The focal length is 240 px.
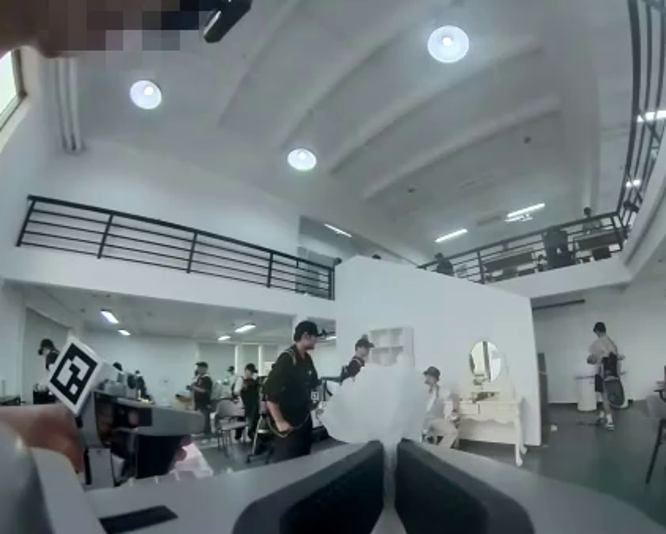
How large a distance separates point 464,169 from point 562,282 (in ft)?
12.250

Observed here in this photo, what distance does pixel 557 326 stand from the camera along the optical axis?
330.1cm

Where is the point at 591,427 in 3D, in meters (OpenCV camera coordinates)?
(3.710, 2.214, 1.612)

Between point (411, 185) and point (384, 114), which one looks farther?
point (411, 185)

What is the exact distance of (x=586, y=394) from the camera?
2.338m

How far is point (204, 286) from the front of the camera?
3776 mm

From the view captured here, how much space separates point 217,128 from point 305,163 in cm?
221.8

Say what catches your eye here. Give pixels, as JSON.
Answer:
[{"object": "tissue", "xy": [374, 406]}]

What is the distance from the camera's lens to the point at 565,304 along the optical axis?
325.2cm

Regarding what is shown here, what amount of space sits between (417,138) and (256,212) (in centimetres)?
380.4

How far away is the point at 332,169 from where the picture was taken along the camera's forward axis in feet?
19.933

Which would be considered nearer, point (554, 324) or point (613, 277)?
point (613, 277)

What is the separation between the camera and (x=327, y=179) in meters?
6.304

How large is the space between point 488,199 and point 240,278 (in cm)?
665.1

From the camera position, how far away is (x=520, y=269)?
12.893ft

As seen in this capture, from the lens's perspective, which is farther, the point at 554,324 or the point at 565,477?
the point at 554,324

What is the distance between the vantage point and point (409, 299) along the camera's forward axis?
3.745 meters

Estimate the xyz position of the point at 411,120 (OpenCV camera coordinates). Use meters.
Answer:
(1.476, -3.170, 4.651)
